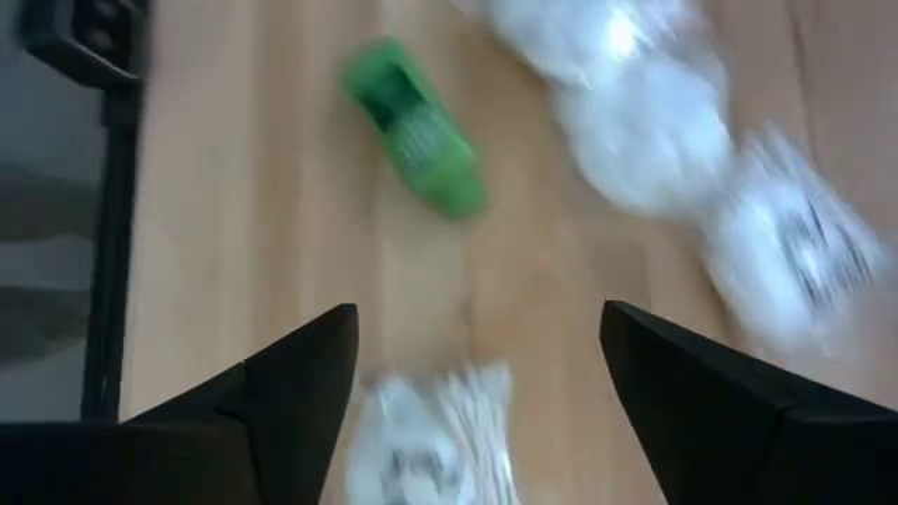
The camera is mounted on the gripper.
Q: If the image is covered over from the top downward, is the sachet at (427, 442) hidden before the white sachets at (660, 104)?
A: no
Q: For the white sachets at (660, 104) to have a larger x coordinate than the sachet at (427, 442), which way must the x-axis increase across the image: right or left?
A: right
Q: To put a marker next to the white sachets at (660, 104) on the side farthest from the sachet at (427, 442), should it go on the left or right of the white sachets at (660, 104) in the photo?
A: right
